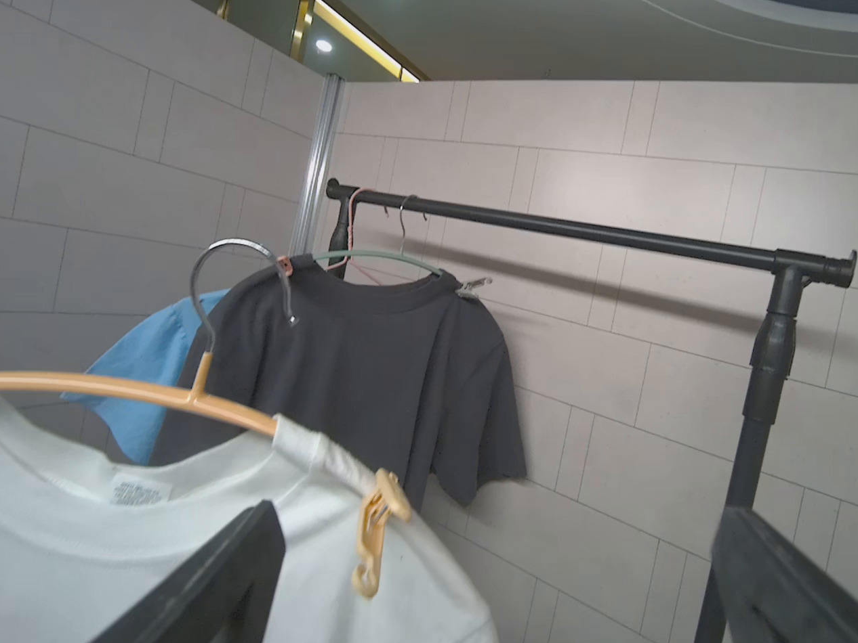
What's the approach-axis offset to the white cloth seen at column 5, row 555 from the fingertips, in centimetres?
8.1 cm.
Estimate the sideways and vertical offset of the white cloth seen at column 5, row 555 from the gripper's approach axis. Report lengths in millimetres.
Left: 248 mm and down: 136 mm.
